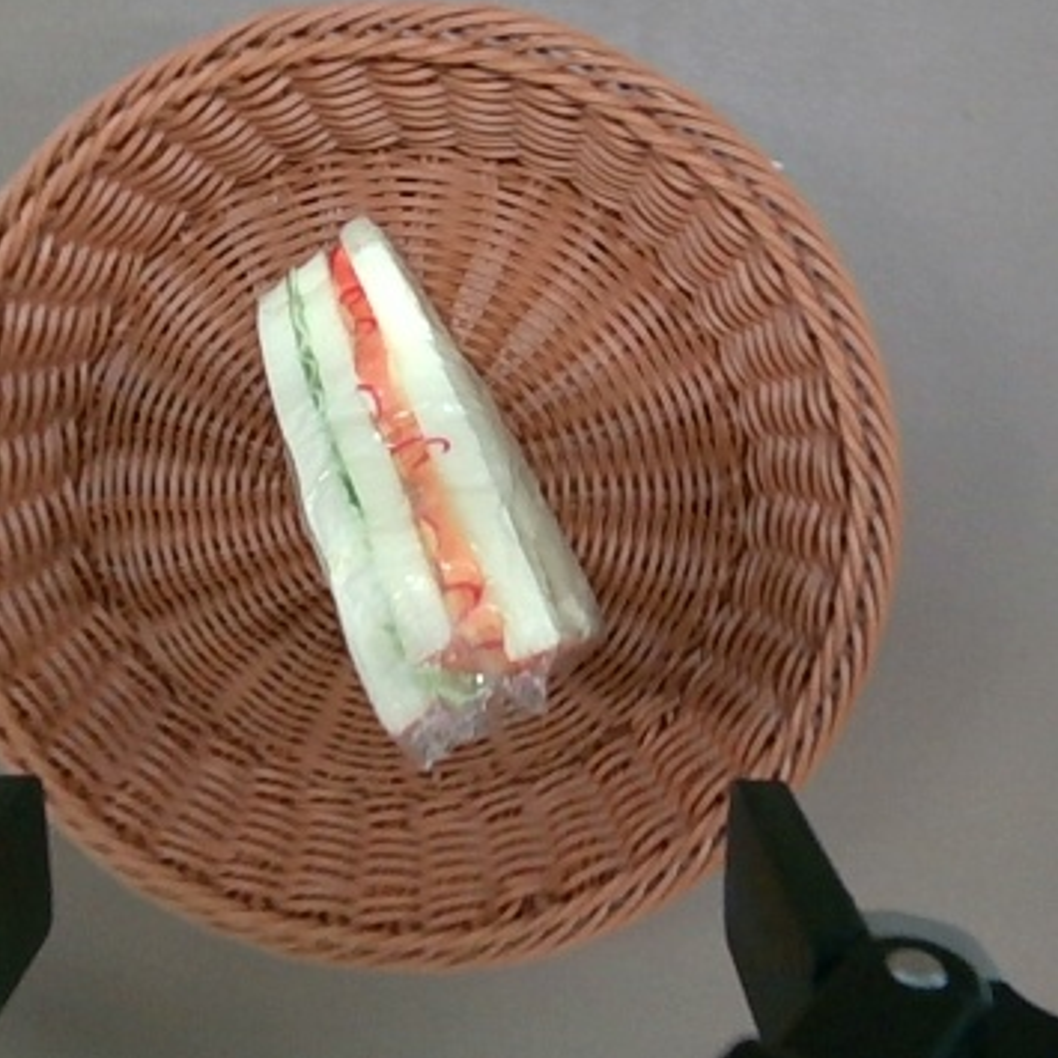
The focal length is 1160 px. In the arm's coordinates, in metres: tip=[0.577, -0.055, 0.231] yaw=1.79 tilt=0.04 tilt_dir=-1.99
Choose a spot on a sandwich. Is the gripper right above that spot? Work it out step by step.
Sandwich: pixel (418, 496)
Going straight down, the gripper lands at: (444, 583)
Offset right in the image ≈ -0.007 m
Offset up in the image ≈ 0.018 m
Image right, in the arm's axes = (cos(yaw), sin(yaw)) = (cos(1.79), sin(1.79)) = (-0.217, 0.976)
Image up, in the arm's axes = (-sin(yaw), cos(yaw)) = (-0.976, -0.217)
Move = offset right × image right + offset up × image up = -0.007 × (-0.217, 0.976) + 0.018 × (-0.976, -0.217) = (-0.016, -0.011) m
Target = tip + move = (0.577, -0.055) + (-0.016, -0.011) = (0.561, -0.066) m
Distance to move = √((-0.016)² + (-0.011)²) = 0.019 m
Lined up (within 0.02 m)? 0.019 < 0.02, so yes
